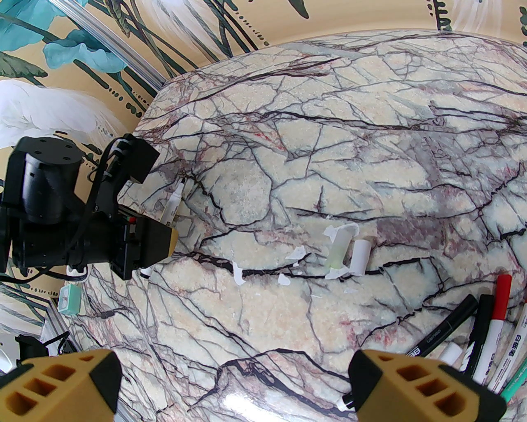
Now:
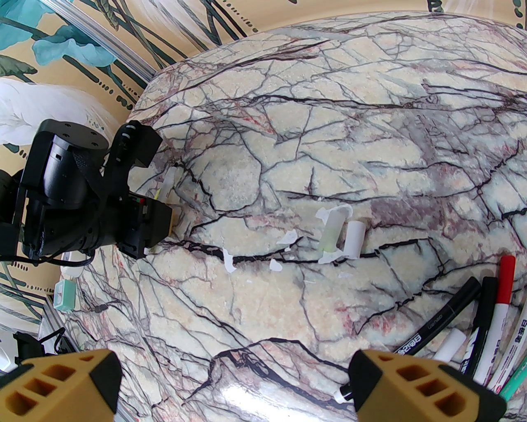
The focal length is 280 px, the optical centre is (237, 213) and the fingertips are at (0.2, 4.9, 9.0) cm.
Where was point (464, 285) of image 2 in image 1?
[462, 302]
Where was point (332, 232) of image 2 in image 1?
[339, 249]
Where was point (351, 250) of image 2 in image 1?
[357, 267]
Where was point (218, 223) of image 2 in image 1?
[228, 237]
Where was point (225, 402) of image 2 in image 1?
[231, 409]
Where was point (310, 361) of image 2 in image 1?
[314, 371]
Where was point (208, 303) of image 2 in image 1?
[217, 313]
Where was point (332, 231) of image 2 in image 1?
[339, 249]
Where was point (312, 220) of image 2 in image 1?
[320, 237]
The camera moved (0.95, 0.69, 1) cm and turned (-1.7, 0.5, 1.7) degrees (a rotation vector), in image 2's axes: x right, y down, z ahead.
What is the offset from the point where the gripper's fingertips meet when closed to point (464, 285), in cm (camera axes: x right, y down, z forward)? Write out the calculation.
Match in image 1: (462, 302)
Lens distortion: small
With the camera's turn undone = (462, 302) rotated by (1.7, -0.5, -1.7) degrees = (458, 286)
Parallax in x = 458 - 464 = -6 px, too small to triangulate
Depth ≈ 14.8 cm
Right of the camera ≈ 17.3 cm
Down from the camera ≈ 5.5 cm
Offset = (right, down, depth) - fingertips = (17.3, 5.5, 14.8) - (0.2, 4.9, 9.0) = (17.1, 0.6, 5.8) cm
If I closed now, would that point be between the fingertips? no
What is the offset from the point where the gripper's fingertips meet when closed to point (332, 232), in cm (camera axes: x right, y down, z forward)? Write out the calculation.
Match in image 1: (339, 249)
Lens distortion: small
With the camera's turn undone = (339, 249) rotated by (1.7, -0.5, -1.7) degrees = (337, 238)
Parallax in y = 238 - 232 = 6 px, too small to triangulate
Depth ≈ 23.3 cm
Right of the camera ≈ 8.3 cm
Down from the camera ≈ 1.6 cm
Offset = (right, down, depth) - fingertips = (8.3, 1.6, 23.3) - (0.2, 4.9, 9.0) = (8.1, -3.3, 14.3) cm
If I closed now, would that point be between the fingertips? no
